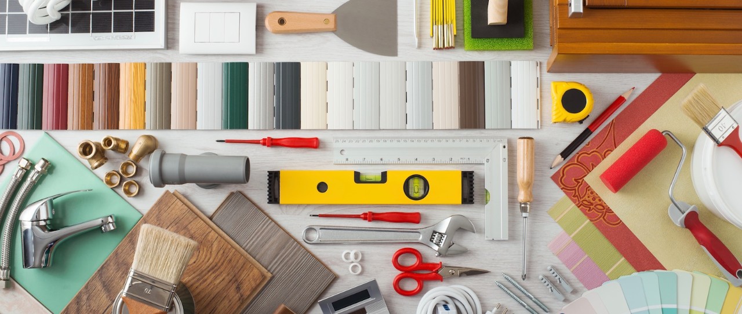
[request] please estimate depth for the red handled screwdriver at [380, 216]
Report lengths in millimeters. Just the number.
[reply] 841
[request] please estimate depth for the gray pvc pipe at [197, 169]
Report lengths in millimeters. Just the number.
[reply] 792
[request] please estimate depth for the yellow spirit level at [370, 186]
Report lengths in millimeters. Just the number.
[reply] 846
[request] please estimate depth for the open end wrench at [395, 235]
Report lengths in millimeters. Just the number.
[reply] 844
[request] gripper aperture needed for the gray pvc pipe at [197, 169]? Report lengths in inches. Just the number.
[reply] 1.7
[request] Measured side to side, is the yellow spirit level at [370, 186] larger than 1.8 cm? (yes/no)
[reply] Yes.
